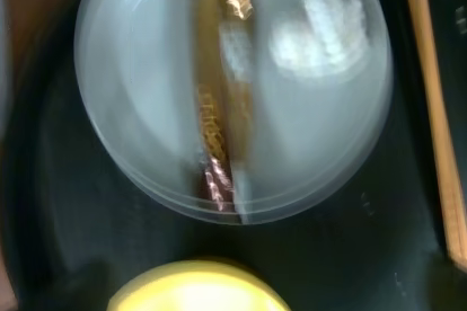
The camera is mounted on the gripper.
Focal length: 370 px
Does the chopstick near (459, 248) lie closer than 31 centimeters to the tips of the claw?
yes
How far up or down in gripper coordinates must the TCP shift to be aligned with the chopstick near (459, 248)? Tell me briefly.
Move 9.1 centimeters down.
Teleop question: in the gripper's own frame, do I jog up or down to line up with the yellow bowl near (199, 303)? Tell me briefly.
Move the gripper down.
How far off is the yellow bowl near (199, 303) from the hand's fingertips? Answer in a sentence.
The gap between the jaw tips and the yellow bowl near (199, 303) is about 14.2 centimeters.
